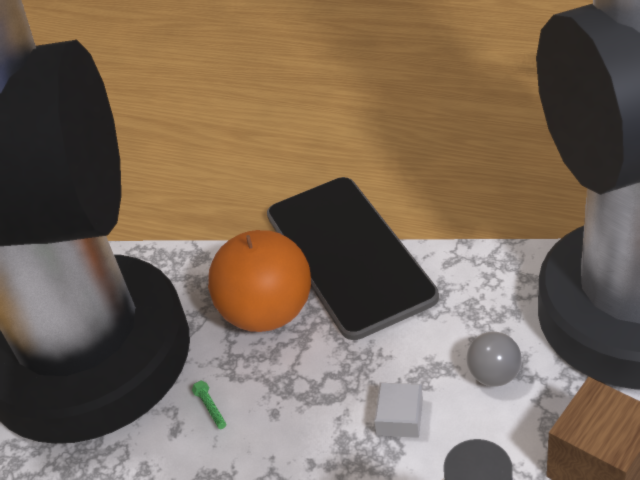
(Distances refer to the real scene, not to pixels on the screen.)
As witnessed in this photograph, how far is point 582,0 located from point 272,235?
0.44m

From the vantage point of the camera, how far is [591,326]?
583mm

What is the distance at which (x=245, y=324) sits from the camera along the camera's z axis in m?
0.63

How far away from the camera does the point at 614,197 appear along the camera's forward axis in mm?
525

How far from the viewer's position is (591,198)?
0.55 m

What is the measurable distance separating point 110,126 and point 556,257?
0.30 metres

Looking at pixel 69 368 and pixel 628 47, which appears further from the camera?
pixel 69 368

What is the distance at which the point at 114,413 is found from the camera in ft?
1.98

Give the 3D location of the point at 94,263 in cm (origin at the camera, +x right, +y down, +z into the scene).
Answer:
(-13.6, 1.4, 58.0)

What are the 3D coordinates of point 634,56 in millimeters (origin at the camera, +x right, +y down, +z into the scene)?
(147, -86, 448)

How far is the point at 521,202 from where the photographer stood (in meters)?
0.72

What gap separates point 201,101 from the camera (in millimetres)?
874

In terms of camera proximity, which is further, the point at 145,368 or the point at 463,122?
the point at 463,122

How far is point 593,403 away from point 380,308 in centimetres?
16.9

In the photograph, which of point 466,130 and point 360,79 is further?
point 360,79

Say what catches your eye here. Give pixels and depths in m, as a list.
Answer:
- block (399,410): 0.580 m
- bolt (208,402): 0.616 m

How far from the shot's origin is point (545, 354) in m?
0.62

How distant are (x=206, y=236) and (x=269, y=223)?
0.164 feet
